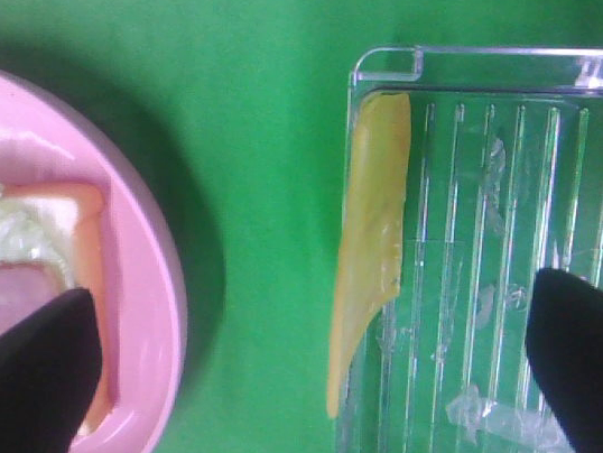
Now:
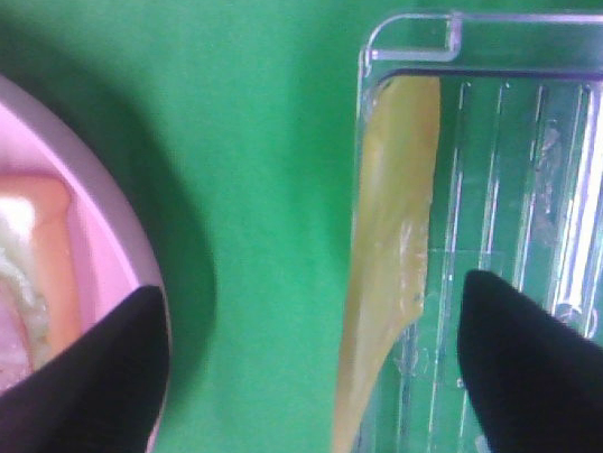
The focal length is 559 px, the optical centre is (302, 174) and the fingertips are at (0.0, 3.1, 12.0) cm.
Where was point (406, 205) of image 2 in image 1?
[384, 202]
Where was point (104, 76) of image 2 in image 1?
[140, 101]
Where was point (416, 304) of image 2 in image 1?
[394, 286]
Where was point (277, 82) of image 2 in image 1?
[280, 103]
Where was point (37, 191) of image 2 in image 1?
[80, 194]
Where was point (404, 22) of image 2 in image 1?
[380, 54]
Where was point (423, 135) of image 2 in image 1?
[397, 143]
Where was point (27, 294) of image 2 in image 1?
[68, 278]
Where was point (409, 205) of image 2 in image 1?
[387, 202]
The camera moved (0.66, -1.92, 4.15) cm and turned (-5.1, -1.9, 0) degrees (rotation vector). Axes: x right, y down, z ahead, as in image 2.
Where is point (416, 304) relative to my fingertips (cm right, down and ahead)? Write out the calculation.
Match in image 1: (394, 286)
Lens distortion: small
Without the rotation = (394, 286) rotated by (5.1, 1.9, 0) degrees = (412, 236)
Parallax in y = 236 - 304 = -68 px
Pixels from centre = 236 - 174 = 62 px
Depth = (focal length · move down - pixels from centre · move ahead) / parallax = (559 · (-1.92) - 62 · 4.15) / (-68) = (-1073.28 - 257.3) / (-68) = -1330.58 / (-68) = 19.6 cm
Right of the camera = (x - centre x) · depth / focal length = (416 - 302) · 19.6 / 559 = 4.0 cm
Down from the camera = (y - centre y) · depth / focal length = (304 - 174) · 19.6 / 559 = 4.6 cm
From the fingertips = (right, down, depth) - fingertips = (4.0, 4.6, 19.6) - (0.0, 3.1, 12.0) = (4.0, 1.5, 7.6) cm
Would the fingertips close on that exact spot? no
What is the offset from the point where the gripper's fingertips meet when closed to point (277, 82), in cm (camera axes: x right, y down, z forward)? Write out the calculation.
Match in image 1: (280, 103)
Lens distortion: small
Without the rotation = (280, 103) rotated by (5.1, 1.9, 0) degrees = (298, 52)
Parallax in y = 52 - 82 = -30 px
Pixels from centre = 52 - 174 = -122 px
Depth = (focal length · move down - pixels from centre · move ahead) / parallax = (559 · (-1.92) - (-122) · 4.15) / (-30) = (-1073.28 - (-506.3)) / (-30) = -566.98 / (-30) = 18.9 cm
Right of the camera = (x - centre x) · depth / focal length = (277 - 302) · 18.9 / 559 = -0.8 cm
Down from the camera = (y - centre y) · depth / focal length = (82 - 174) · 18.9 / 559 = -3.1 cm
From the fingertips = (right, down, depth) - fingertips = (-0.8, -3.1, 18.9) - (0.0, 3.1, 12.0) = (-0.8, -6.2, 6.9) cm
Would the fingertips close on that exact spot? no
